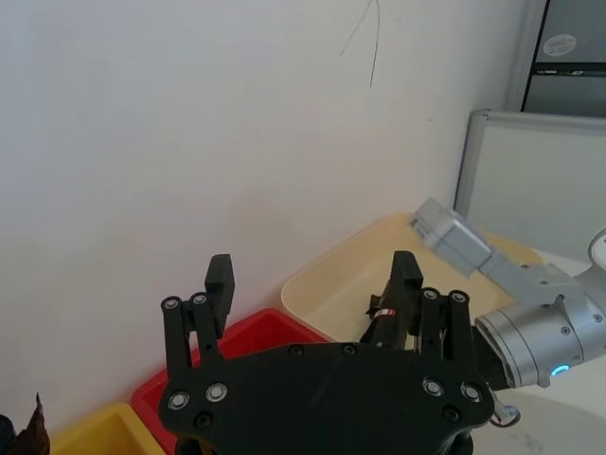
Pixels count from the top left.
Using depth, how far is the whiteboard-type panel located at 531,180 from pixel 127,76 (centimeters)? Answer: 85.7 cm
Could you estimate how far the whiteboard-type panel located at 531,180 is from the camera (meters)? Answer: 0.836 m
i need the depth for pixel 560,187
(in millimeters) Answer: 808 mm
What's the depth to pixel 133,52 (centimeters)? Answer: 27.5 cm
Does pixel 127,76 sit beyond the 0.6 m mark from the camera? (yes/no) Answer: no
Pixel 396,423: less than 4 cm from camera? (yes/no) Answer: no
